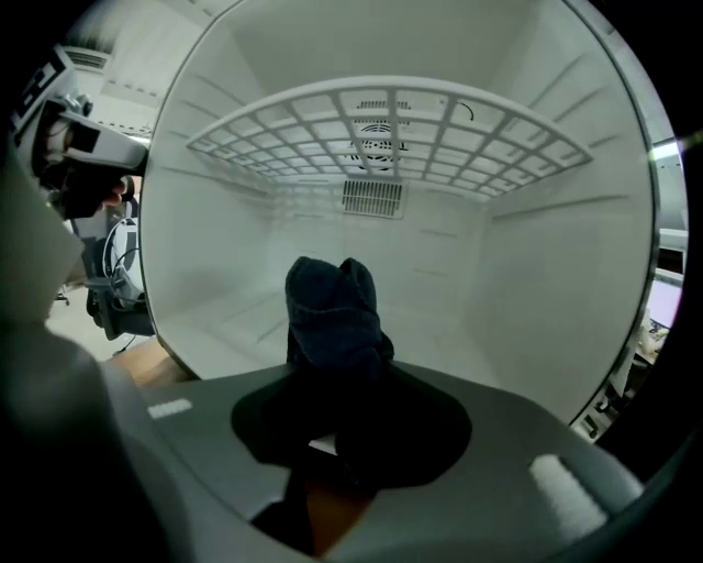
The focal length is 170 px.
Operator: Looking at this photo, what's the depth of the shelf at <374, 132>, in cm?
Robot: ~11.2 centimeters.
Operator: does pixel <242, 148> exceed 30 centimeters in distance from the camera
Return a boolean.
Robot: False
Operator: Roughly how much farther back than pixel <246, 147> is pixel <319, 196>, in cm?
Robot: ~11.4 centimeters.
